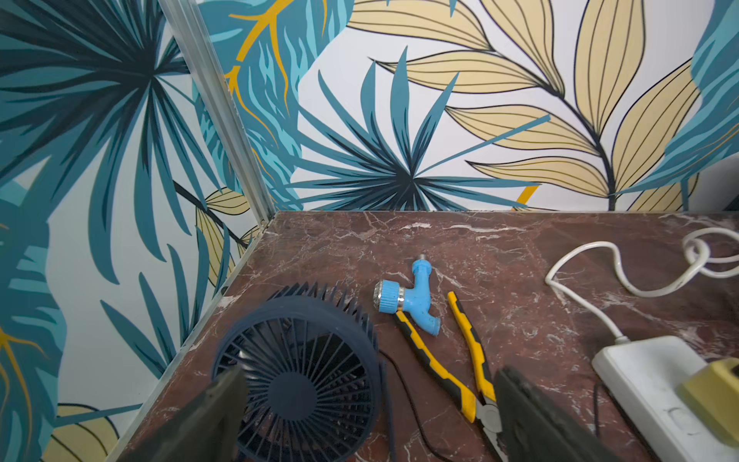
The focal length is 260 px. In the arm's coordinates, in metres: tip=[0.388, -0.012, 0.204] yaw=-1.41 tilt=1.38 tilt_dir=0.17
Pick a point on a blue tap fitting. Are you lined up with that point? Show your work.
Blue tap fitting: at (393, 297)
Spot straight below the gripper: below the image
Gap right in the image ≈ 0.022 m
Gap up in the image ≈ 0.159 m
Image right, in the arm's axes = (cos(yaw), sin(yaw)) = (cos(-1.41), sin(-1.41)) = (0.160, -0.987)
Image up, in the arm's axes = (-sin(yaw), cos(yaw)) = (0.987, 0.160)
Move = gap right × image right + gap up × image up = 0.022 × (0.160, -0.987) + 0.159 × (0.987, 0.160) = (0.160, 0.004) m
Target = tip + move = (0.388, -0.012) + (0.160, 0.004) = (0.548, -0.008) m
Length of the move = √(0.160² + 0.004²) = 0.160 m
Lined up (within 0.02 m)? 0.160 ≥ 0.02, so no
